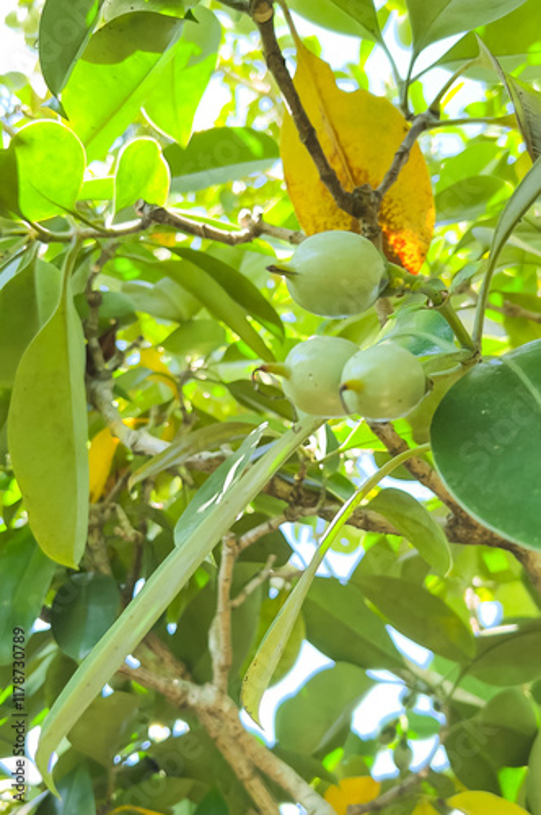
Test: the yellow leaf located at (356, 162) width greater than 8 centimetres?
No.
How wide is the green fruit located at (334, 274) from the gripper's point of view in cm? Reply in plain English.
Something like 2.8 centimetres.
10 centimetres wide hole, the fruit cluster pass or not
Yes.
Give the true size of the green leaf located at (167, 582) along its longest axis. [cm] Reply in plain English.
I make the green leaf located at (167, 582) about 13.6 centimetres.
